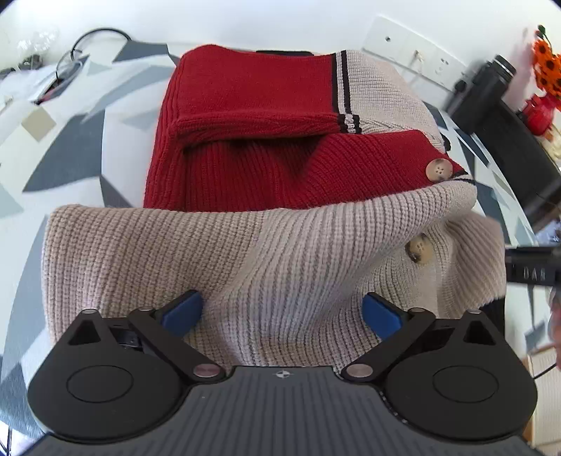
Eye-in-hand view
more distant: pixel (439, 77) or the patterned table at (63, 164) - Pixel (439, 77).
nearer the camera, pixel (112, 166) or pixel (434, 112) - Pixel (112, 166).
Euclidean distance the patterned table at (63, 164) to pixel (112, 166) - 71 millimetres.
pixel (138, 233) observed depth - 115 millimetres.
